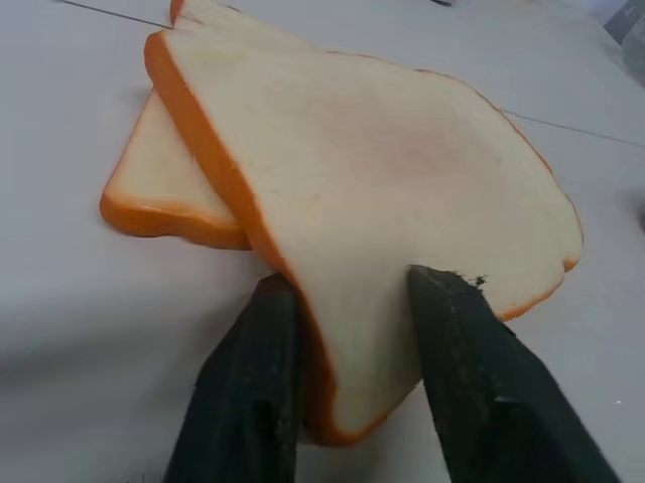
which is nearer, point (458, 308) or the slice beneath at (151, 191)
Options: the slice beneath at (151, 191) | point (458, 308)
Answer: point (458, 308)
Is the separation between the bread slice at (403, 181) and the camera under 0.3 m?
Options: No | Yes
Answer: Yes
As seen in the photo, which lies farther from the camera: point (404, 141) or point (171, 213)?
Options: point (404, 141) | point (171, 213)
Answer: point (404, 141)
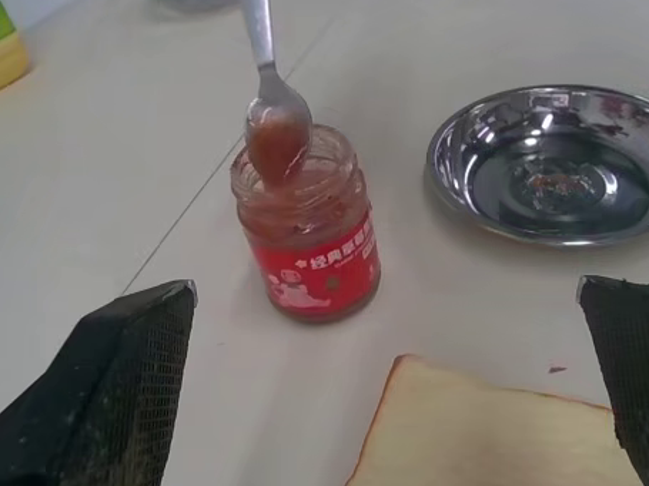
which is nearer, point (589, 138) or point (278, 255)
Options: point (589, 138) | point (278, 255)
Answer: point (278, 255)
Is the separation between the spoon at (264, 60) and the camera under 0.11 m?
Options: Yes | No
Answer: No
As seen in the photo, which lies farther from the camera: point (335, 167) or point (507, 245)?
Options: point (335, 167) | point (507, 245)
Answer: point (507, 245)
